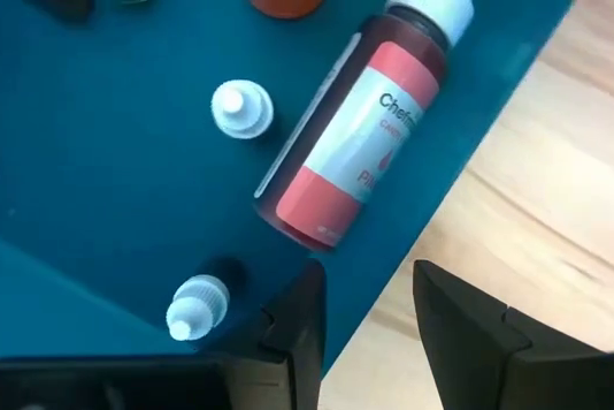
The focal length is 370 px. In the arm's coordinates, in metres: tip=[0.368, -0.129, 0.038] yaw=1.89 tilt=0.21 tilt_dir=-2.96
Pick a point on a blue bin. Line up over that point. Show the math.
Blue bin: at (112, 183)
Spot straight below the gripper: (357, 238)
Offset right in the image ≈ -0.099 m
Offset up in the image ≈ 0.022 m
Image right, in the arm's axes = (cos(yaw), sin(yaw)) = (cos(1.89), sin(1.89)) = (-0.314, 0.949)
Image up, in the arm's axes = (-sin(yaw), cos(yaw)) = (-0.949, -0.314)
Move = offset right × image right + offset up × image up = -0.099 × (-0.314, 0.949) + 0.022 × (-0.949, -0.314) = (0.010, -0.101) m
Goal = tip + move = (0.368, -0.129) + (0.010, -0.101) = (0.378, -0.230) m
Length of the move = √(0.010² + (-0.101)²) = 0.101 m
Lined up already (within 0.02 m)? 0.101 ≥ 0.02, so no
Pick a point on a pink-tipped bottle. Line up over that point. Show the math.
Pink-tipped bottle: at (381, 86)
Spot straight below the gripper: (357, 238)
Offset right in the image ≈ 0.003 m
Offset up in the image ≈ 0.055 m
Image right, in the arm's axes = (cos(yaw), sin(yaw)) = (cos(1.89), sin(1.89)) = (-0.314, 0.949)
Image up, in the arm's axes = (-sin(yaw), cos(yaw)) = (-0.949, -0.314)
Move = offset right × image right + offset up × image up = 0.003 × (-0.314, 0.949) + 0.055 × (-0.949, -0.314) = (-0.053, -0.014) m
Goal = tip + move = (0.368, -0.129) + (-0.053, -0.014) = (0.315, -0.143) m
Length of the move = √((-0.053)² + (-0.014)²) = 0.055 m
Lined up already (within 0.02 m)? 0.055 ≥ 0.02, so no
